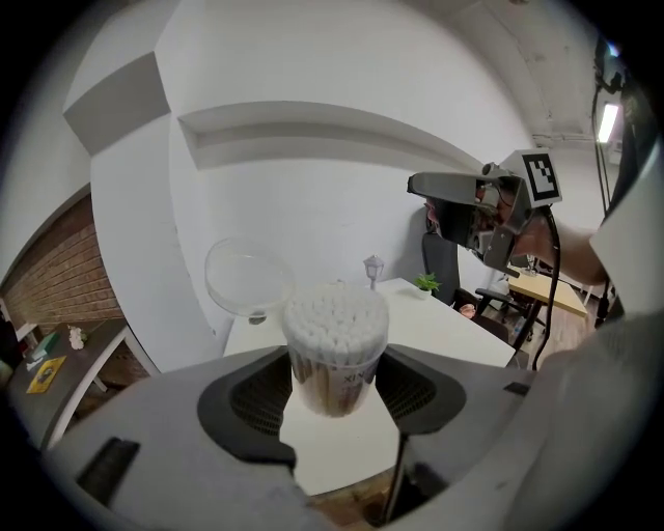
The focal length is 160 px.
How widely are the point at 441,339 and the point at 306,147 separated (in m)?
0.849

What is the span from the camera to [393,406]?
6.5 centimetres

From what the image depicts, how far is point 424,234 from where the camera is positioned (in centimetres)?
70.1

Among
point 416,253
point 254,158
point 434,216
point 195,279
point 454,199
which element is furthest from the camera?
point 416,253

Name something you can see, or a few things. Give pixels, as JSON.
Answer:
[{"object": "clear lid", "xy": [246, 277]}, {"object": "cotton swab container", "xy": [335, 341]}]

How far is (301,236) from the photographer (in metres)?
0.658

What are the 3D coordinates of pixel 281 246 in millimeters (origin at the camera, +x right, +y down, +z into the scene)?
(-215, -78, 641)

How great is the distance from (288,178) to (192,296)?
551 millimetres

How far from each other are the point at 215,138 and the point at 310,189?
1.463ft

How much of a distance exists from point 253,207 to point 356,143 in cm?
53.4

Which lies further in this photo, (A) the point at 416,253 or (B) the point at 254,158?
(A) the point at 416,253

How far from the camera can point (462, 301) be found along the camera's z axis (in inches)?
33.11

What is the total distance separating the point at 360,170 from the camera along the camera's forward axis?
2.140ft

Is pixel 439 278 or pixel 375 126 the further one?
pixel 439 278

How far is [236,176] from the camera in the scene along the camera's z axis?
50.1 centimetres

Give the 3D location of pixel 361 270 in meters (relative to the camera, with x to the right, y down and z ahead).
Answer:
(0.152, 0.028, 0.808)

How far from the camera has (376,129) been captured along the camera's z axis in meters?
0.559

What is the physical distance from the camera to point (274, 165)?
53.6 cm
